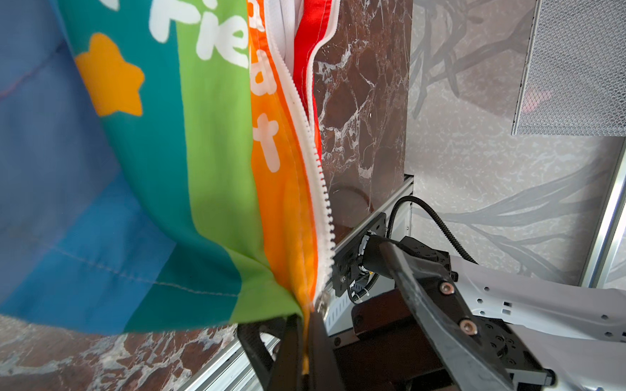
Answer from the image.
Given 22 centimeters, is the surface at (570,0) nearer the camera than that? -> No
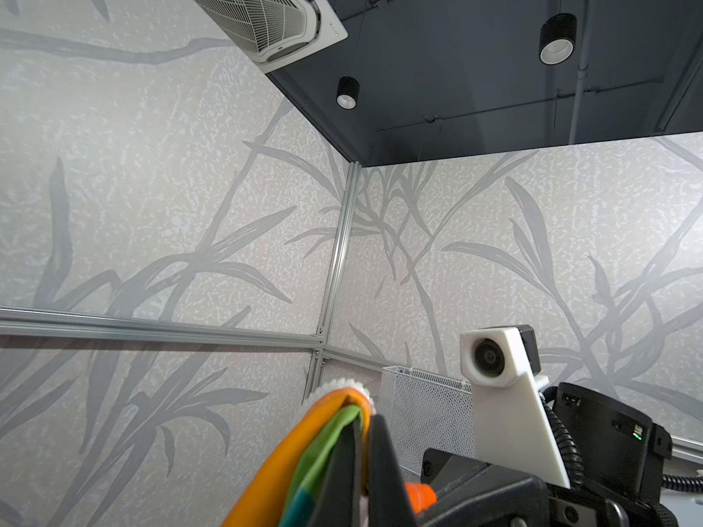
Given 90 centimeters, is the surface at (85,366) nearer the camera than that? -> Yes
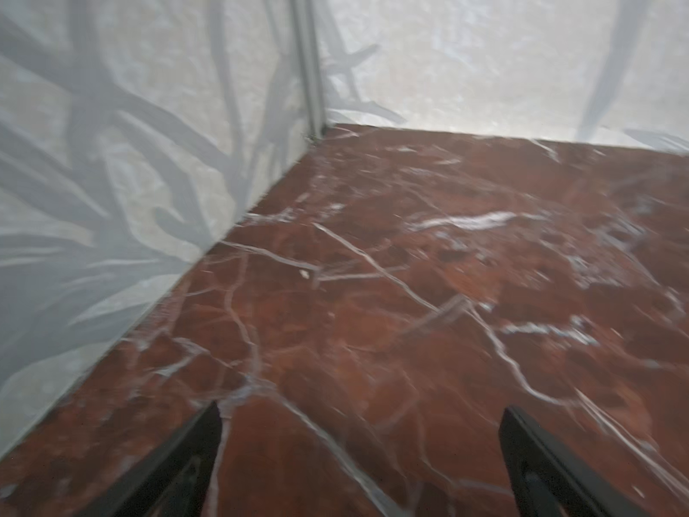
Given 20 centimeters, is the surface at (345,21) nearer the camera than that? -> No
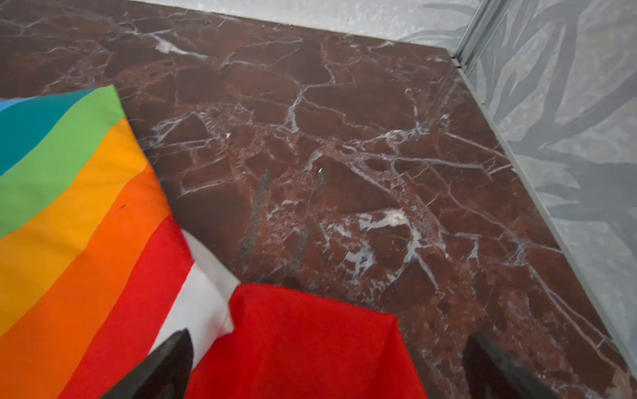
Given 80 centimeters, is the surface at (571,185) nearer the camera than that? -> Yes
